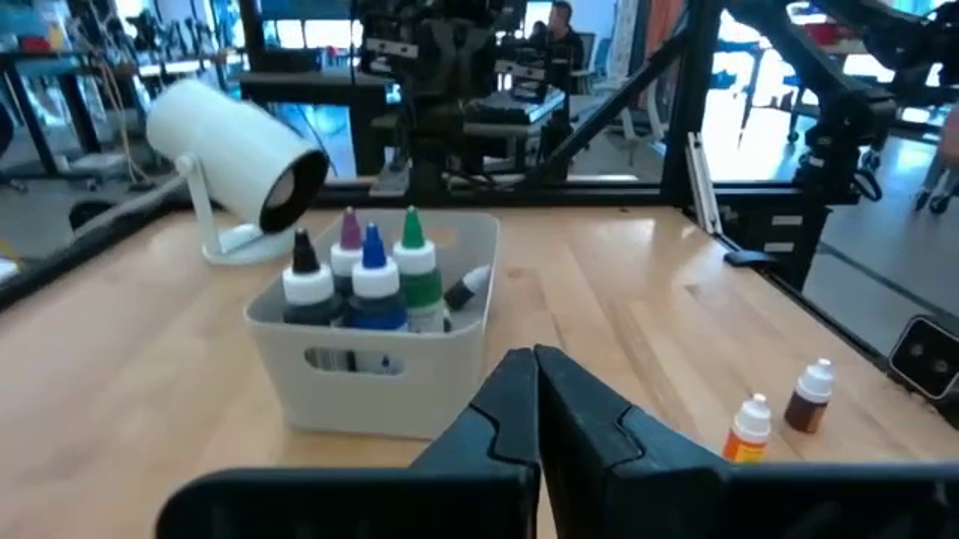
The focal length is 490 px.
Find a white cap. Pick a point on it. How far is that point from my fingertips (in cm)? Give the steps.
Where the fingertips would meet: at (528, 359), depth ≈ 11.0 cm
White cap: at (307, 286), depth ≈ 27.9 cm
Ahead = object depth - fingertip depth = 27.9 - 11.0 = 16.9 cm
Right of the fingertips ≈ -11.1 cm
Down from the fingertips ≈ -1.2 cm
Distance = √(ahead² + right² + down²) = √(16.9² + (-11.1)² + (-1.2)²) = 20.3 cm
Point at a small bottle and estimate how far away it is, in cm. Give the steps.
Location: (814, 387)
Edge pixels: (797, 430), (824, 360)
Apparent size = √((824 - 797)² + (430 - 360)²) = 75 px
Physical size ≈ 4.9 cm
Depth = focal length × physical size / apparent size = 490 × 4.9 / 75 = 32.0 cm
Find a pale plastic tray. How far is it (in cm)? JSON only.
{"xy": [405, 404], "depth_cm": 29.3}
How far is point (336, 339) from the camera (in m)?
0.268
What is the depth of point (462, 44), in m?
0.448
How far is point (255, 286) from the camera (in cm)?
49.1
